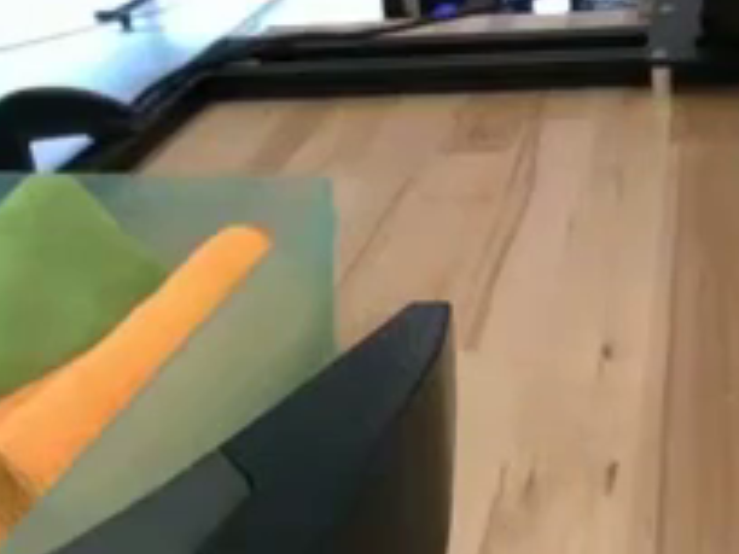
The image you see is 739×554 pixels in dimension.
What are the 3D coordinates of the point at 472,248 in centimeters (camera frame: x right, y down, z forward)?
(4.9, -1.4, 54.8)

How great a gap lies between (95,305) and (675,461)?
0.782 feet

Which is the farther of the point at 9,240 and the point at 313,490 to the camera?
the point at 9,240

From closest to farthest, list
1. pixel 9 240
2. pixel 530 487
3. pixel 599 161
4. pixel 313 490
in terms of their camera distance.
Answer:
1. pixel 313 490
2. pixel 530 487
3. pixel 9 240
4. pixel 599 161

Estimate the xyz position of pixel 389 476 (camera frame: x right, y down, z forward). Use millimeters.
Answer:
(2, 13, 79)

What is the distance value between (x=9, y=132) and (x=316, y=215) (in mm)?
325

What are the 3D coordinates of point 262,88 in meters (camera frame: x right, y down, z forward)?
(-0.071, -0.130, 0.810)

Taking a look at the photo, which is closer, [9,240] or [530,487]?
[530,487]

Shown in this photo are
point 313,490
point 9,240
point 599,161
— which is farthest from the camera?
point 599,161

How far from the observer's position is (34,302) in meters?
0.468

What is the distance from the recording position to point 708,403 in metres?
0.410

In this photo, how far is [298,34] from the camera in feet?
2.846

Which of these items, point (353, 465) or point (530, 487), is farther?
point (530, 487)

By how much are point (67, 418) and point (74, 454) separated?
0.012 m

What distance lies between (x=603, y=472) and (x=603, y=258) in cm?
15.5

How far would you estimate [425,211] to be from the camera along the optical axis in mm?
590

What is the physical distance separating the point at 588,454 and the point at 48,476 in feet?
0.554

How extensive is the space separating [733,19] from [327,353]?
1.254 feet

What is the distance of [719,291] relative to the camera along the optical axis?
1.563ft

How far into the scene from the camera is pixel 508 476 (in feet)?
1.279

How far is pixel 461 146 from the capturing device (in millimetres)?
669

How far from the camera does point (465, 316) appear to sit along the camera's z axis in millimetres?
489

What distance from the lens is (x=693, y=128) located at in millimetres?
646
